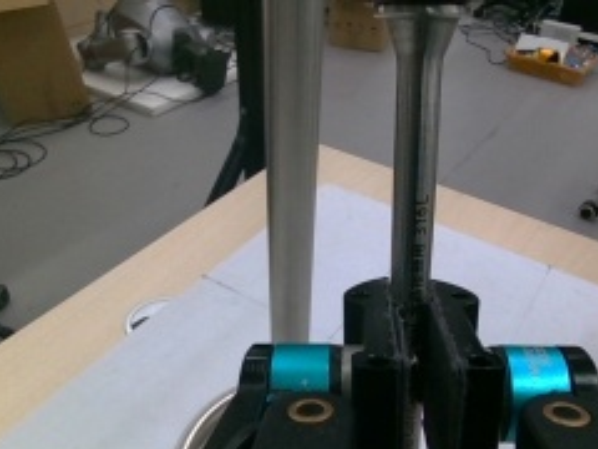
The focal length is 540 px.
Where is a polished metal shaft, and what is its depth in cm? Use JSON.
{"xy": [292, 33], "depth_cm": 16.5}
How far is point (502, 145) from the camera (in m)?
2.128
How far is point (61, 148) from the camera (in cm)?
183.1
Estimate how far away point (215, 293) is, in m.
0.455
